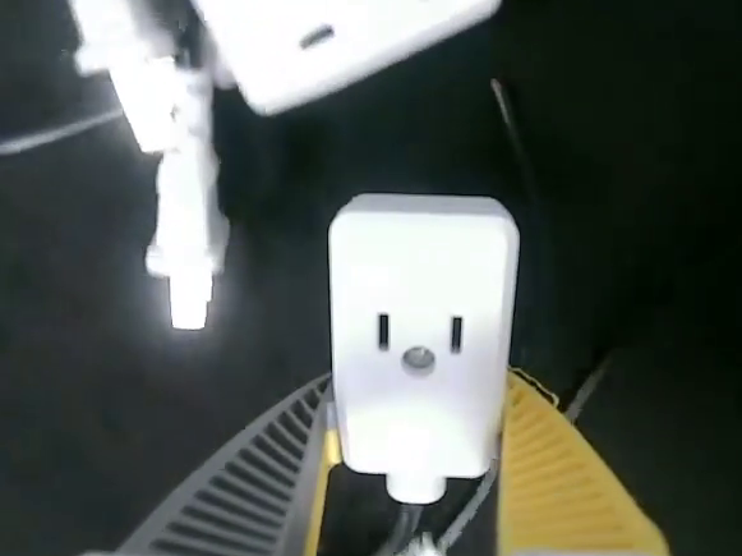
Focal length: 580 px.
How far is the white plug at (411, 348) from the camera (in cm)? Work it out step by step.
Real size ≈ 3.3 cm
Endpoints: (332, 348), (508, 348)
Size in pixels = 508 − 332 = 176 px
Distance = focal length × real size / size in pixels = 580 × 3.3 / 176 = 10.9 cm
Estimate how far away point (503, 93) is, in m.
0.123
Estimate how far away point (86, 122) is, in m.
0.126
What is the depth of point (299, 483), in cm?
9.5
